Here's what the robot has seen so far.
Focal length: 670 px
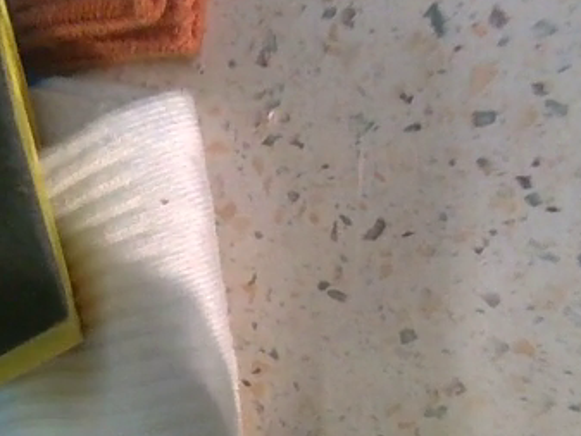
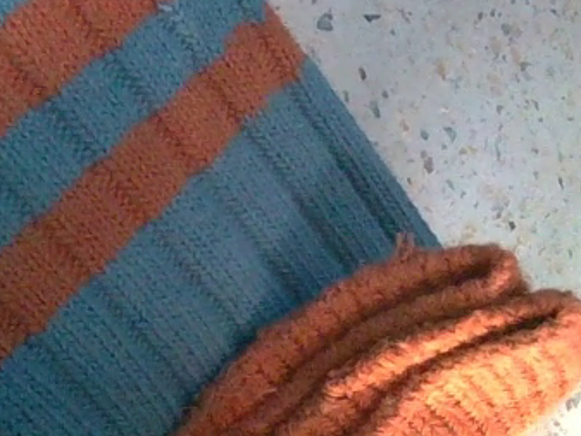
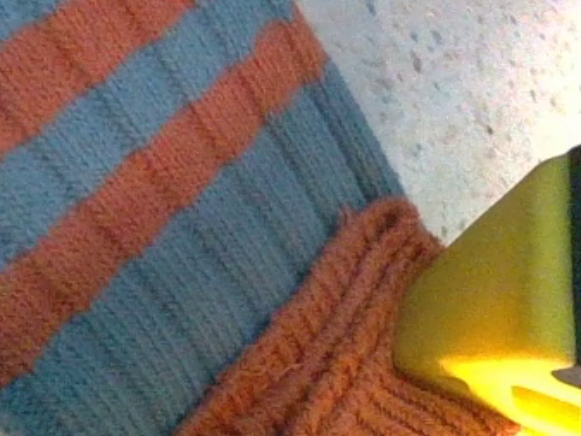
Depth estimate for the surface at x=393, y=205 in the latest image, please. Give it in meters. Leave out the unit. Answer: 0.120
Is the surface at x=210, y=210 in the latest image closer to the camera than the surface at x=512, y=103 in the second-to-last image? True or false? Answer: true
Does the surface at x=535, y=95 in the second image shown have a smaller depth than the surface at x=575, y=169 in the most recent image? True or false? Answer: false
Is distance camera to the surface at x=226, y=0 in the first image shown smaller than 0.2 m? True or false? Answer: true
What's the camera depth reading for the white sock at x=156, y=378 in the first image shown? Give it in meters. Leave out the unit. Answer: 0.098
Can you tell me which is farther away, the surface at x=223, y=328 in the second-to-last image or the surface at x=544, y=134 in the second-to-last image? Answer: surface at x=544, y=134 in the second-to-last image
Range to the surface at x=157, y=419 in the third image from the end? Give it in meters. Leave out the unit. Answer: 0.098
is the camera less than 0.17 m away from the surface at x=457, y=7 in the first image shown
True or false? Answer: true
